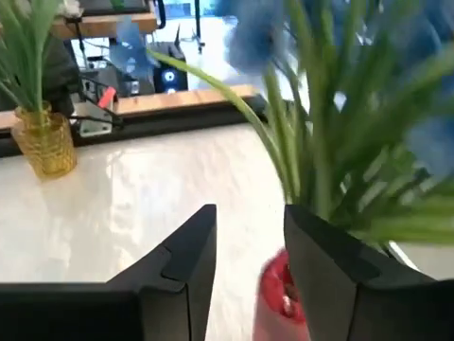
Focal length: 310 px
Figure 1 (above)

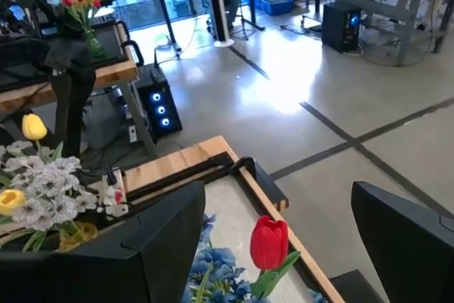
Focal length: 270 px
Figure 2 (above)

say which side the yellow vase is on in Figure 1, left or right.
left
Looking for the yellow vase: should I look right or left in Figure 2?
left
